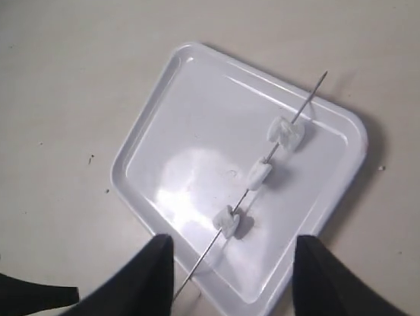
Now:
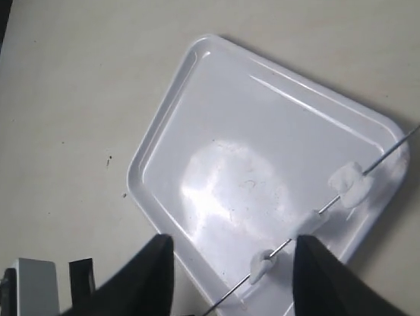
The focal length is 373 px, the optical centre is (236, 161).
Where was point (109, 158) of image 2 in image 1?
[91, 156]
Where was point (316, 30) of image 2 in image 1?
[290, 39]
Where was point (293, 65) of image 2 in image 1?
[270, 70]
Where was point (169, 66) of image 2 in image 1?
[153, 71]
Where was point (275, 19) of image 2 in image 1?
[253, 30]
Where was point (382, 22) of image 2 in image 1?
[345, 34]
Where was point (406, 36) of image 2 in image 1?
[365, 46]
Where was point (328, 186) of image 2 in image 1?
[301, 172]
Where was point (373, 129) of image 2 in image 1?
[339, 122]
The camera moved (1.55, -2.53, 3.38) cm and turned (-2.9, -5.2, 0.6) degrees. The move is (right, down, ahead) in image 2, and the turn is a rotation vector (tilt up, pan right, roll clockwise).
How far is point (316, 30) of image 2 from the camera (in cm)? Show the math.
Same point in image 1: (290, 39)
Lens distortion: small
Without the rotation = (290, 39) rotated by (2.9, 5.2, -0.6) degrees = (325, 15)
Disparity in y = 15 - 30 = -15 px
Pixels from centre = 15 - 161 = -146 px
Depth = (focal length · move down - pixels from centre · move ahead) / disparity = (373 · (-2.53) - (-146) · 3.38) / (-15) = (-943.69 - (-493.48)) / (-15) = -450.21 / (-15) = 30.0 cm
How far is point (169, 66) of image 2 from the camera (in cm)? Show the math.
Same point in image 1: (153, 71)
Lens distortion: small
Without the rotation = (153, 71) rotated by (2.9, 5.2, -0.6) degrees = (186, 53)
Disparity in x = 186 - 169 = 17 px
Pixels from centre = 186 - 236 = -50 px
Depth = (focal length · move right - pixels from centre · move ahead) / disparity = (373 · 1.55 - (-50) · 3.38) / 17 = (578.15 - (-169)) / 17 = 747.15 / 17 = 43.9 cm
